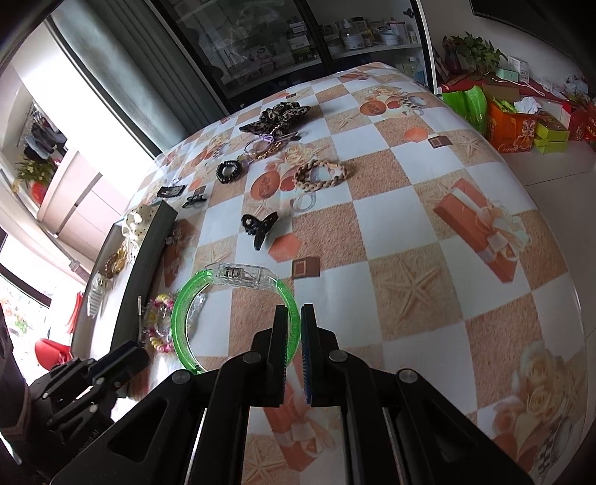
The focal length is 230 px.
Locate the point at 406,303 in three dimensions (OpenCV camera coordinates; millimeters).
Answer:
(81, 35, 146)

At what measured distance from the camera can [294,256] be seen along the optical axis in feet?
0.676

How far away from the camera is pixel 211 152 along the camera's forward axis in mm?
411

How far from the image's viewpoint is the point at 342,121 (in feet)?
0.953

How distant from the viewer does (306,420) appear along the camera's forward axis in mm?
131

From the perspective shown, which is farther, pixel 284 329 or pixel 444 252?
pixel 444 252

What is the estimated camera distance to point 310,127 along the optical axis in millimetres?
315

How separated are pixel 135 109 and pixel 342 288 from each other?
0.731 meters

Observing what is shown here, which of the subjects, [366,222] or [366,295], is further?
[366,222]

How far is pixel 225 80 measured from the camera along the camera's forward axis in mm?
741

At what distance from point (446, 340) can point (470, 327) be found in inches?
0.81

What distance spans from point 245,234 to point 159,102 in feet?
1.927

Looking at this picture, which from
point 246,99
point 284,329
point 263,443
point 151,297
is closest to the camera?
point 284,329

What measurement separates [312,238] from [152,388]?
0.242 metres

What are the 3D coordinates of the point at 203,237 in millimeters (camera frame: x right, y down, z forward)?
(-113, -22, 276)

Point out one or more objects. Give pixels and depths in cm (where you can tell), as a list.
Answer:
- leopard scrunchie (276, 116): 31.5 cm
- green bangle (238, 310)
- black coil tie (228, 172)
- braided bracelet (320, 175)

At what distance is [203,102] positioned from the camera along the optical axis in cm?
67.7

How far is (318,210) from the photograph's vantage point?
222 mm
